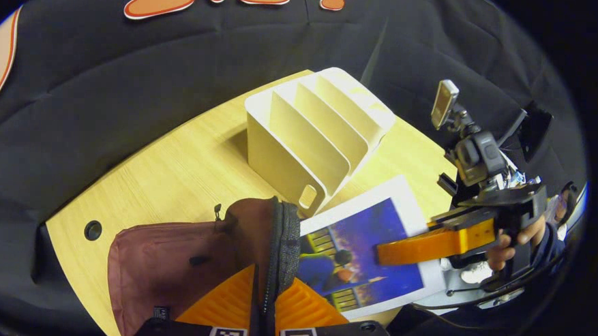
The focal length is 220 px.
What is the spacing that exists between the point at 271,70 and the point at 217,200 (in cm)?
47.8

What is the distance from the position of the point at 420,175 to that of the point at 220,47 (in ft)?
2.320

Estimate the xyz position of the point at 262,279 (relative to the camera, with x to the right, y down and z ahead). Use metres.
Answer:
(-0.019, 0.073, 0.110)

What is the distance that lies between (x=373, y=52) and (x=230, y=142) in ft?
3.707

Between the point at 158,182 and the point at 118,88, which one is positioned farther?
the point at 158,182

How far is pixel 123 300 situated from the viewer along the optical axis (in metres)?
0.196

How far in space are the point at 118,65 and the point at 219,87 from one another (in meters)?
0.300

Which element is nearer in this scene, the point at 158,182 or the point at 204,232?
the point at 204,232

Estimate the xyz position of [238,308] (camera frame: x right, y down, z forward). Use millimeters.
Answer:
(-25, 75, 79)

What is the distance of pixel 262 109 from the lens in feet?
1.396

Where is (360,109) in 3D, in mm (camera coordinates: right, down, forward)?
(157, -165, 514)

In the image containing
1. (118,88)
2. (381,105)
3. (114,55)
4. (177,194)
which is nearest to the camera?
(114,55)

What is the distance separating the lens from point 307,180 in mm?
379

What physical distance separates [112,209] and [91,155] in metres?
0.148

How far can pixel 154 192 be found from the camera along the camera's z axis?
1.319 ft

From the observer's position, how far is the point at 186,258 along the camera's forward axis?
0.279 m

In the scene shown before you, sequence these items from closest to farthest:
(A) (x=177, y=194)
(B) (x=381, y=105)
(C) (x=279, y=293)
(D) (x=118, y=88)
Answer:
(C) (x=279, y=293), (D) (x=118, y=88), (A) (x=177, y=194), (B) (x=381, y=105)

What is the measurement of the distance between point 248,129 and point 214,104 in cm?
24.2

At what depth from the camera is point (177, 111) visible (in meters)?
0.453

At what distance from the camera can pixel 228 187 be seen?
0.460m

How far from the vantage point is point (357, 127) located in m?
0.543

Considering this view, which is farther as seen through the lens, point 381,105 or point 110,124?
point 381,105

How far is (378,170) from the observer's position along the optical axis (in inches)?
24.03
